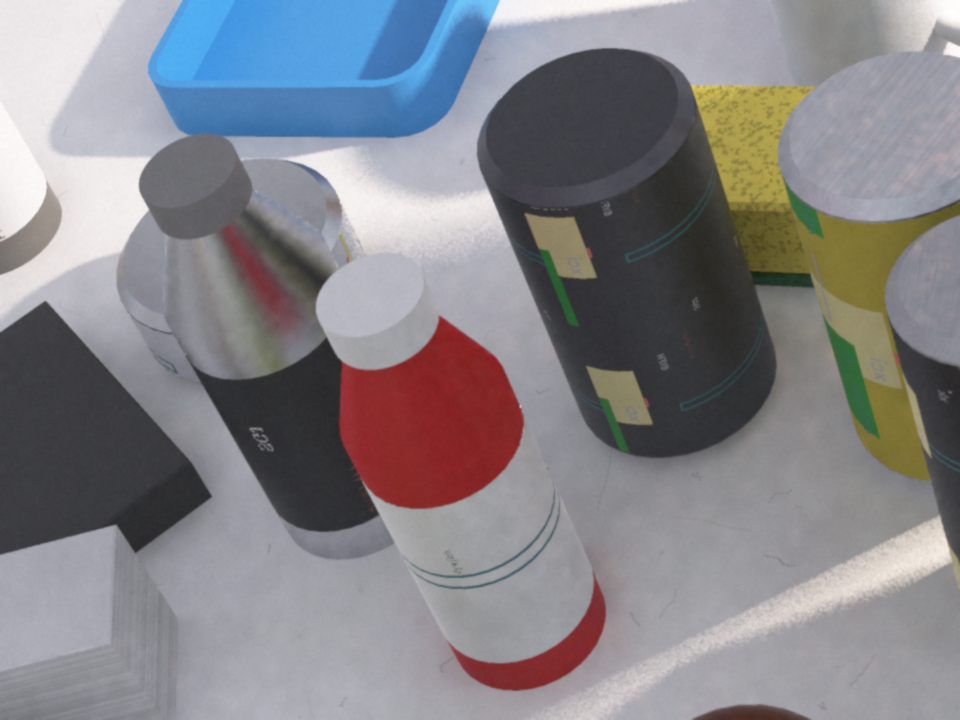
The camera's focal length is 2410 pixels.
Measure the bottle at (260, 338) to the can at (630, 249), straight line.
=> 11.1 cm.
I'd like the distance from the camera to the can at (630, 249).
=> 69.6 cm.
What distance is the box at (80, 445) from the camera at?
=> 82.3 cm.
how far away is the bottle at (260, 338) from the camera in this shot
=> 70.5 cm.
Which one is farther, camera-wise: the spot at pixel (41, 432) or the spot at pixel (931, 685)?
=> The spot at pixel (41, 432).
Depth of the spot at pixel (774, 188) from the viewer?
=> 77.8 cm.
Distance, the spot at pixel (931, 685) to the box at (80, 445)?
=> 30.5 cm.
